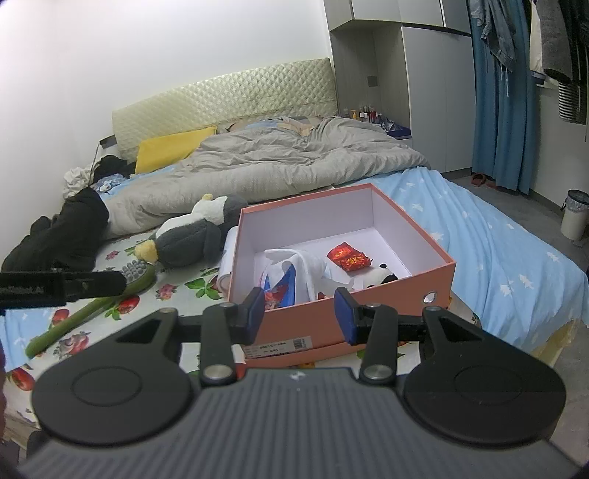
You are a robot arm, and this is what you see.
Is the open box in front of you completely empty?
No, it has items inside.
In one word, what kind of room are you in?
Bedroom
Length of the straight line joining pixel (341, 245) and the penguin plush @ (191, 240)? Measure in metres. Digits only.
0.339
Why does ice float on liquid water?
Ice floats because it is less dense than liquid water.
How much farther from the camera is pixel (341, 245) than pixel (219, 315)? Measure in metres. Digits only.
0.512
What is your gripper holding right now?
My gripper isn't holding anything.
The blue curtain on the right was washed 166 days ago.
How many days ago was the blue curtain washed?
166 days ago
